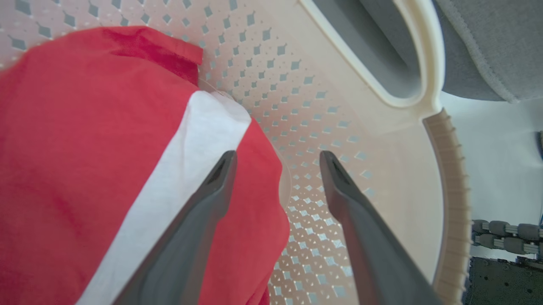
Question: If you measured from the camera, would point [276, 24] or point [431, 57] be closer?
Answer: point [431, 57]

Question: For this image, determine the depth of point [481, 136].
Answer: 38.0 centimetres

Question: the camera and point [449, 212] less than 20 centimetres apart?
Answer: yes

